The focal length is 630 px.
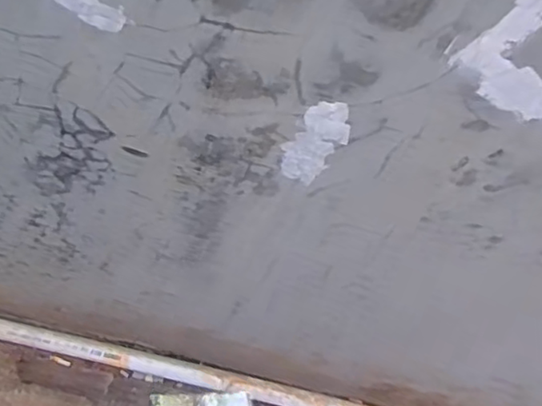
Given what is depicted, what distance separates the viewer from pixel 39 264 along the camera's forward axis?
3.432 feet

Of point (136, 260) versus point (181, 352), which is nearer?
point (136, 260)

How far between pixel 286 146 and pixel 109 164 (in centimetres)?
21.7

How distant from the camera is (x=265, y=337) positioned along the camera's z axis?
1213 millimetres

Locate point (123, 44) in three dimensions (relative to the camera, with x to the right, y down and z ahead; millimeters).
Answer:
(-130, -141, 540)

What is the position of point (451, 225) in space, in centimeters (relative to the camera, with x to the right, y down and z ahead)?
(18.8, 2.5, 74.7)

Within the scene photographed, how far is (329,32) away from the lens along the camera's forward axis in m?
0.510

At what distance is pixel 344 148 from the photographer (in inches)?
25.33

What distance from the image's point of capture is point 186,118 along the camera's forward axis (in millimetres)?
626

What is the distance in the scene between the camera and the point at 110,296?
1.144m

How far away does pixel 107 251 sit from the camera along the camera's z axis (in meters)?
0.964

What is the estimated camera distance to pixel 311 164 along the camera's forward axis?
26.58 inches

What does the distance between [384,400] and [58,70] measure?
1.143 m

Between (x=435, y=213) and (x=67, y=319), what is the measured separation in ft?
2.890

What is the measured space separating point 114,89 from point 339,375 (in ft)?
2.993

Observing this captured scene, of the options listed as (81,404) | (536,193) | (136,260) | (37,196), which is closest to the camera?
(536,193)

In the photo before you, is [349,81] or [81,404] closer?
[349,81]

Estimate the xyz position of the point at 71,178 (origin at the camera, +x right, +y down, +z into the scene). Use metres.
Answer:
(-0.253, -0.031, 0.767)

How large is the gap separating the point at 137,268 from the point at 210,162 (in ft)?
1.200

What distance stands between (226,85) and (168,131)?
99 millimetres

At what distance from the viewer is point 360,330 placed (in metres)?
1.105

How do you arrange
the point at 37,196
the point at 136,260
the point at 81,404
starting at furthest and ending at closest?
the point at 81,404 > the point at 136,260 > the point at 37,196

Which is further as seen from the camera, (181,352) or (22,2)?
(181,352)
